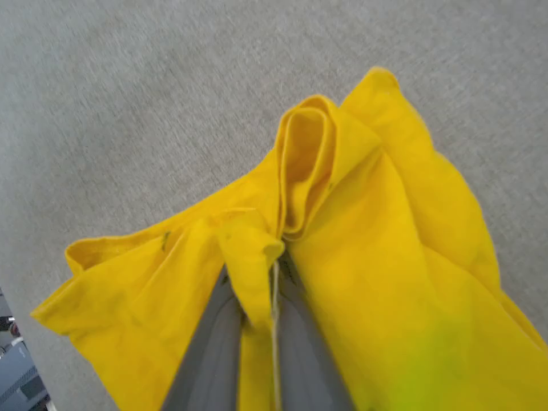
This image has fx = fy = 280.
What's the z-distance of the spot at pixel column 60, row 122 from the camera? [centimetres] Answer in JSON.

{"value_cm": 14.3}

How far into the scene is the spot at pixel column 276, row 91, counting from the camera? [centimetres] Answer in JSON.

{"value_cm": 12.5}

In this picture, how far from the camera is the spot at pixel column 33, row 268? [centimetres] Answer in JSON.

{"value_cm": 14.1}

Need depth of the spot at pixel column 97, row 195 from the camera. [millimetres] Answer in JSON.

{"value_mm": 136}

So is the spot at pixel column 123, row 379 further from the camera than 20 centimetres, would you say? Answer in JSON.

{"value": false}

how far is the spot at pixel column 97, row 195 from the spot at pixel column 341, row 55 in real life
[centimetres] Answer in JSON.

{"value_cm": 13.4}

